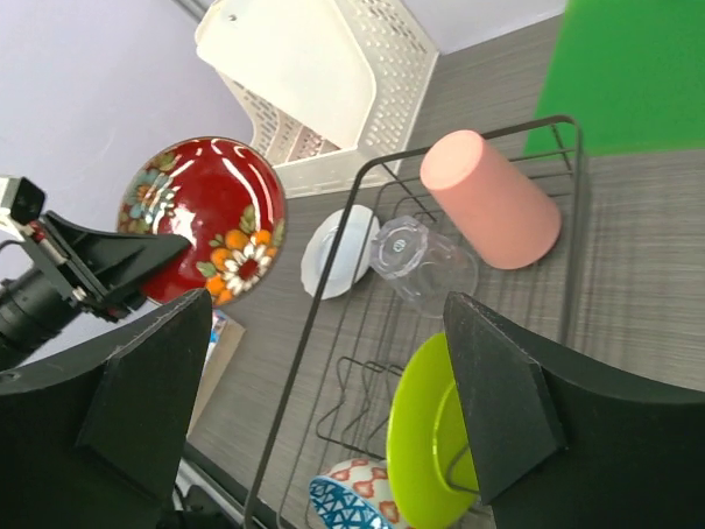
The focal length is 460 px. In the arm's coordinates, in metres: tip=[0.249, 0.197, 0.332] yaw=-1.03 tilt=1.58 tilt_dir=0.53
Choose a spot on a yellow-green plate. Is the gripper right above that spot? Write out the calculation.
Yellow-green plate: at (427, 435)
Where the gripper would land: (626, 485)
Error right in the picture ≈ -0.086 m
Error up in the picture ≈ 0.025 m
Picture right, in the arm's axes = (cos(yaw), sin(yaw)) = (cos(-1.03), sin(-1.03)) = (0.515, -0.857)
Picture up, in the arm's axes = (-sin(yaw), cos(yaw)) = (0.857, 0.515)
Move = error right · picture right + error up · picture up = -0.086 · (0.515, -0.857) + 0.025 · (0.857, 0.515) = (-0.023, 0.087) m
New position = tip + move = (0.249, 0.197) + (-0.023, 0.087) = (0.226, 0.284) m
Length of the move = √((-0.023)² + 0.087²) = 0.090 m
Lined up (within 0.02 m)? 0.090 ≥ 0.02, so no
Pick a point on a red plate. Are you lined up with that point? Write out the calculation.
Red plate: at (206, 190)
Where the gripper would land: (626, 485)
Error right in the picture ≈ -0.184 m
Error up in the picture ≈ 0.221 m
Picture right, in the arm's axes = (cos(yaw), sin(yaw)) = (cos(-1.03), sin(-1.03)) = (0.515, -0.857)
Picture up, in the arm's axes = (-sin(yaw), cos(yaw)) = (0.857, 0.515)
Move = error right · picture right + error up · picture up = -0.184 · (0.515, -0.857) + 0.221 · (0.857, 0.515) = (0.095, 0.272) m
New position = tip + move = (0.249, 0.197) + (0.095, 0.272) = (0.344, 0.469) m
Length of the move = √(0.095² + 0.272²) = 0.288 m
Lined up (within 0.02 m)? 0.288 ≥ 0.02, so no
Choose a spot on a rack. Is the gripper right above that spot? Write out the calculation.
Rack: at (364, 351)
Where the gripper would land: (626, 485)
Error right in the picture ≈ -0.227 m
Error up in the picture ≈ 0.184 m
Picture right, in the arm's axes = (cos(yaw), sin(yaw)) = (cos(-1.03), sin(-1.03)) = (0.515, -0.857)
Picture up, in the arm's axes = (-sin(yaw), cos(yaw)) = (0.857, 0.515)
Move = error right · picture right + error up · picture up = -0.227 · (0.515, -0.857) + 0.184 · (0.857, 0.515) = (0.041, 0.289) m
New position = tip + move = (0.249, 0.197) + (0.041, 0.289) = (0.290, 0.486) m
Length of the move = √(0.041² + 0.289²) = 0.292 m
Lined up (within 0.02 m)? 0.292 ≥ 0.02, so no
